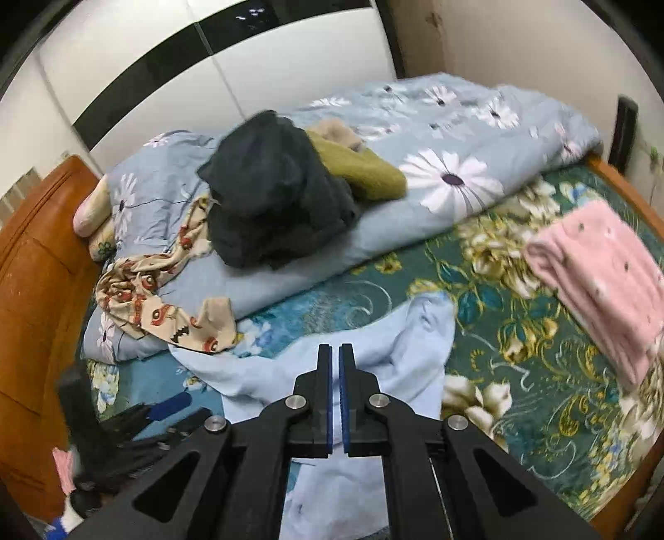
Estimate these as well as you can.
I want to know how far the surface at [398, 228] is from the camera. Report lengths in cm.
41.3 cm
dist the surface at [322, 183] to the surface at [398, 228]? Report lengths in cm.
15.3 cm
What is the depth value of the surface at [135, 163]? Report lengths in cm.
69.3 cm
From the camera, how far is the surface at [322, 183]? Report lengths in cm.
34.4 cm
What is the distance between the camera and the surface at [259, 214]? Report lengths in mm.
348 mm
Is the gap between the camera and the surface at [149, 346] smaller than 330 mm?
No
